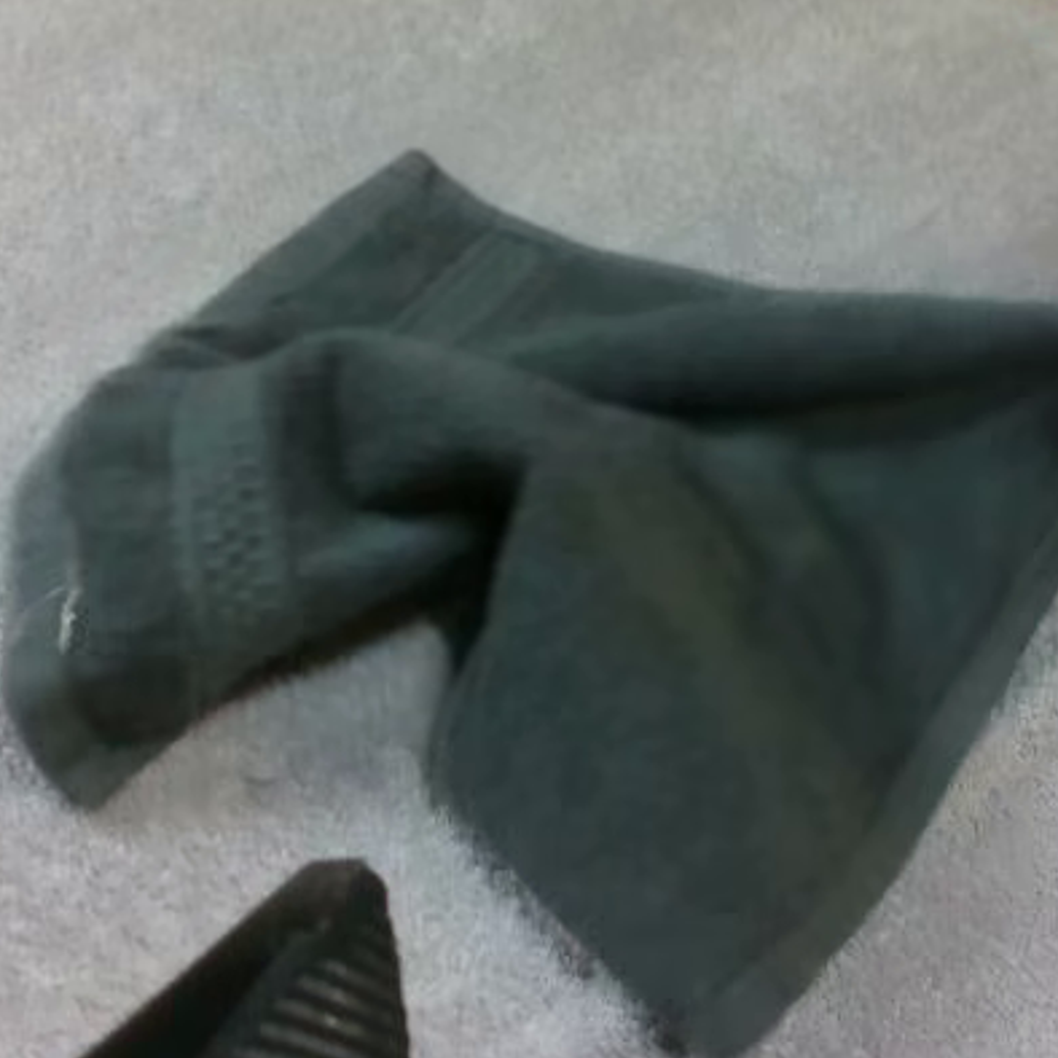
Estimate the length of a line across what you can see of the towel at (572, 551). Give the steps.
Real size ≈ 25.2 cm
Opposite edges: (128, 368), (985, 721)
Apparent size = √((985 − 128)² + (721 − 368)²) = 927 px
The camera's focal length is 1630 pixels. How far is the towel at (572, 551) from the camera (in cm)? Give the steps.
Depth = focal length × real size ÷ apparent size = 1630 × 25.2 ÷ 927 = 44.3 cm
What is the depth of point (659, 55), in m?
0.622
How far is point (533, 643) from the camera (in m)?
0.422
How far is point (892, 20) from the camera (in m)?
0.672
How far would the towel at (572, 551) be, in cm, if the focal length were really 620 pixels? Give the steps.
Depth = focal length × real size ÷ apparent size = 620 × 25.2 ÷ 927 = 16.9 cm
